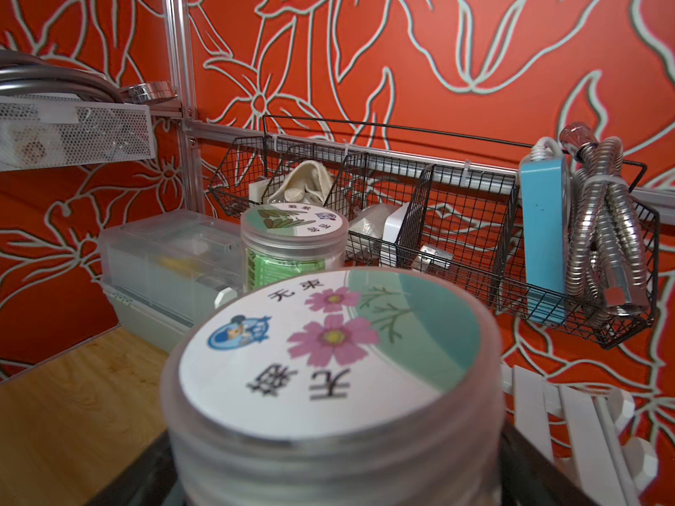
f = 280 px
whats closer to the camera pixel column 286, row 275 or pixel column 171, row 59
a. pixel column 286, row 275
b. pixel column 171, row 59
a
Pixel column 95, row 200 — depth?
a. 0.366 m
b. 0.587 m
b
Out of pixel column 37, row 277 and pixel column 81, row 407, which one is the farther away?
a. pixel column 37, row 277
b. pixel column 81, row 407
a
